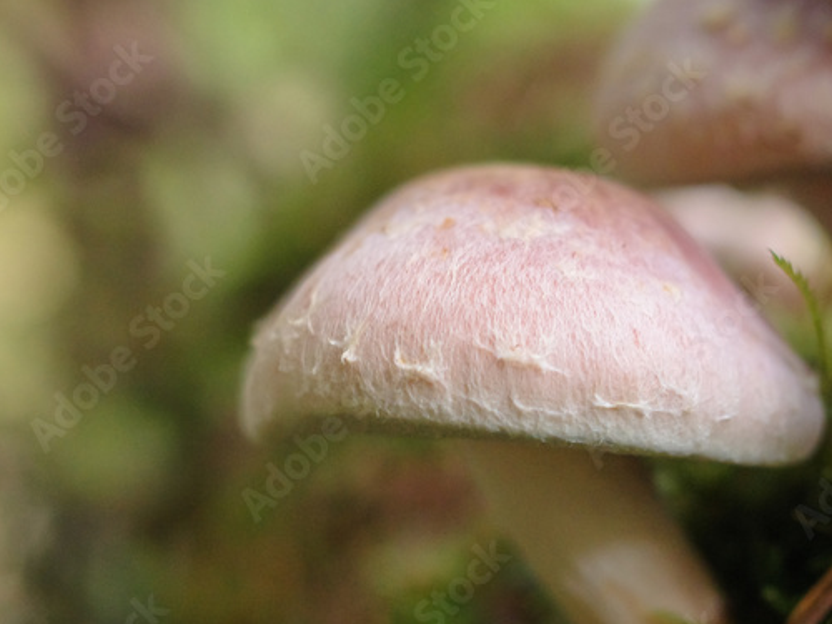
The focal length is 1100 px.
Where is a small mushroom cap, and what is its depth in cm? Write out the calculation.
Location: (529, 325)
Edge pixels: (280, 305), (804, 365)
Size in the image = sqrt((804 - 280)^2 + (365 - 305)^2) = 527 px
Real size: about 3.2 cm
Depth = focal length * real size / size in the image = 1100 * 3.2 / 527 = 6.7 cm
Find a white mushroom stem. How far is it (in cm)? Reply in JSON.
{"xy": [606, 559], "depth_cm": 8.1}
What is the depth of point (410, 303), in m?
0.065
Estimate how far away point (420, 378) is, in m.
0.063
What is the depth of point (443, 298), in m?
0.065
